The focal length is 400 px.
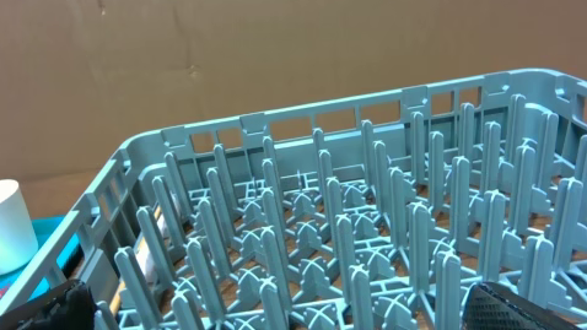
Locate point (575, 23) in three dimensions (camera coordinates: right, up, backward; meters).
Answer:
(0.406, 0.204, -0.580)

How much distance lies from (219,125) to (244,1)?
0.656 feet

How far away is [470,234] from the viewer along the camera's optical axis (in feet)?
1.24

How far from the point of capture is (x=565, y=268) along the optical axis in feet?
1.04

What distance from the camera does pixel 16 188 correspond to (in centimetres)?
41.3

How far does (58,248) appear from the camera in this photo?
28.2cm

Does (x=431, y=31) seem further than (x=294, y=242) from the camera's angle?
Yes

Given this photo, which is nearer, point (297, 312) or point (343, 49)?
point (297, 312)

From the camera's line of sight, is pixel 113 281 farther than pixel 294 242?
No

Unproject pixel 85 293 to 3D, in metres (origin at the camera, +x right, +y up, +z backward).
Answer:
(-0.049, -0.030, -0.092)

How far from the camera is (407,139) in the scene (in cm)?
47.1

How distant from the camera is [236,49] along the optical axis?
0.57 meters

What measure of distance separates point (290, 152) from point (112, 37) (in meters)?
0.32

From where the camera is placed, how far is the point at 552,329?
7.0cm

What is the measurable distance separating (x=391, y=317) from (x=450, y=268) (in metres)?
0.07

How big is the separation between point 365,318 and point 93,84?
530 mm

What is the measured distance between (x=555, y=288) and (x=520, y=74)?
0.808 feet

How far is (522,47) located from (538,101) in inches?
7.44

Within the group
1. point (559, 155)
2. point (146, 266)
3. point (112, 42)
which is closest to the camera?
point (146, 266)

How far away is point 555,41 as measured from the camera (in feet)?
1.94

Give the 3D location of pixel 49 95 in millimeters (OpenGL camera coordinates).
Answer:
(-372, 107, -589)

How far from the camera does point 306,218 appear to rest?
1.419ft

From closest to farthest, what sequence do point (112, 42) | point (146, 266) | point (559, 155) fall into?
point (146, 266) → point (559, 155) → point (112, 42)
